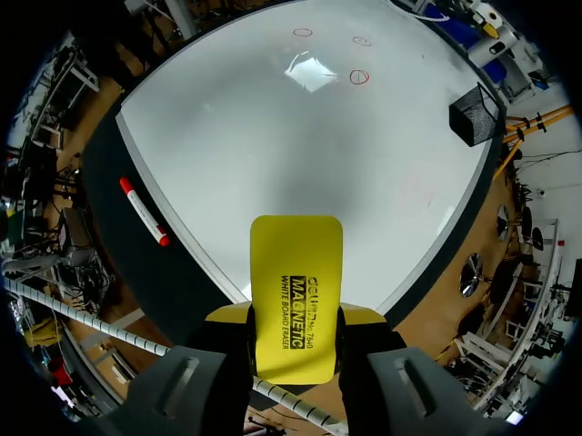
Question: I'm trying to figure out if point (367, 318) or point (236, 200) is closer to the camera. Which?
Answer: Point (367, 318)

Question: Which object has the greater depth, point (264, 217) or point (445, 118)?
Answer: Point (445, 118)

Question: How far into the scene is the eraser at (296, 304), counting from the camera? [cm] Roughly is fine.
Answer: 9 cm

Question: Say the depth of point (293, 170). [cm] Roughly is fine.
Answer: 22 cm

Question: Is point (285, 229) farther from the camera than point (454, 263)?
Answer: No

Question: Find the distance between the eraser at (296, 304) and point (293, 170). [cm] Roughly is fine.
Answer: 17 cm

